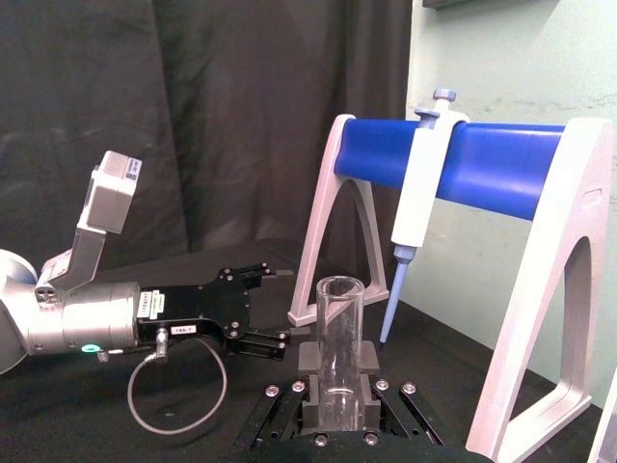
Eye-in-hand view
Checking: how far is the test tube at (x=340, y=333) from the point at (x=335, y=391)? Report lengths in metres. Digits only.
0.02

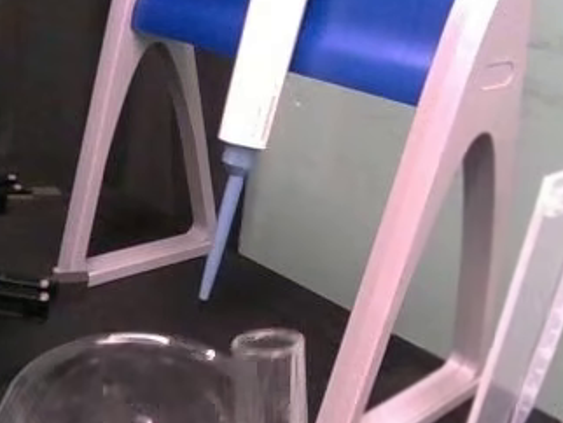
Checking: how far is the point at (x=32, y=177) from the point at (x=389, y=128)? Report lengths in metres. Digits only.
0.44

